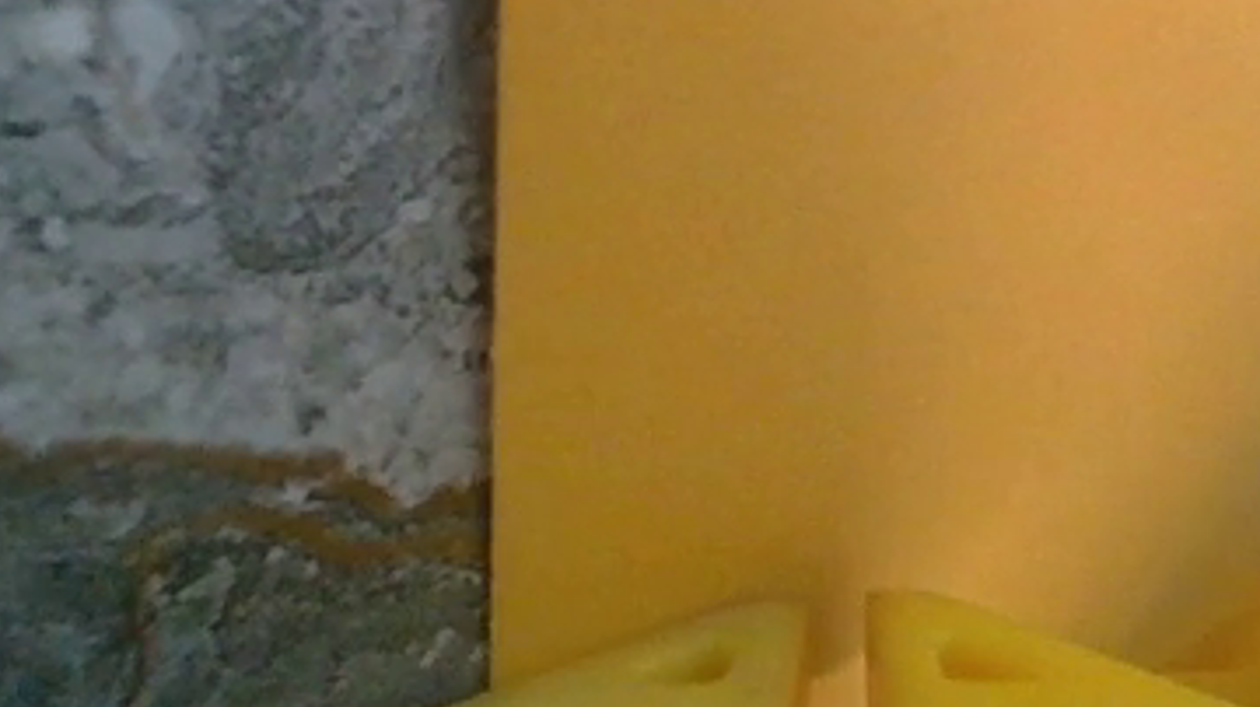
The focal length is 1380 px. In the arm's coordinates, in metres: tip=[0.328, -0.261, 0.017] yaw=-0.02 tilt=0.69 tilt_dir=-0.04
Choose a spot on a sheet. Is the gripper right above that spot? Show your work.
Sheet: pixel (1016, 12)
Where the gripper would land: (805, 652)
Gap right in the picture ≈ 0.014 m
Gap up in the picture ≈ 0.043 m
Picture right, in the arm's axes = (cos(yaw), sin(yaw)) = (cos(-0.02), sin(-0.02)) = (1.000, -0.020)
Picture up, in the arm's axes = (-sin(yaw), cos(yaw)) = (0.020, 1.000)
Move = gap right × picture right + gap up × picture up = 0.014 × (1.000, -0.020) + 0.043 × (0.020, 1.000) = (0.015, 0.043) m
Goal = tip + move = (0.328, -0.261) + (0.015, 0.043) = (0.343, -0.218) m
Distance to move = √(0.015² + 0.043²) = 0.046 m
Lined up (within 0.02 m)? 0.046 ≥ 0.02, so no
